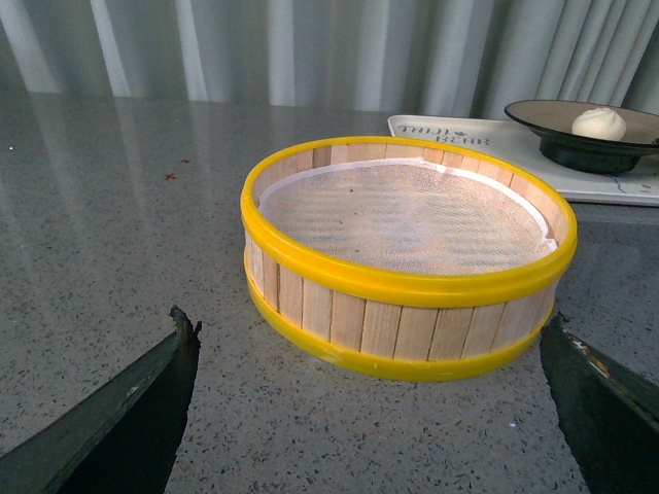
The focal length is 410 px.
**Question:** Give me the width of the yellow-rimmed wooden steamer basket, please.
**Answer:** 175 mm

**Question:** distance from the small white bun at <600, 122> to the yellow-rimmed wooden steamer basket at <372, 319>?
**Answer:** 428 mm

**Question:** What's the z-distance of the small white bun from the camera?
**Answer:** 464 mm

**Question:** Depth reading at the yellow-rimmed wooden steamer basket?
**Answer:** 204 mm

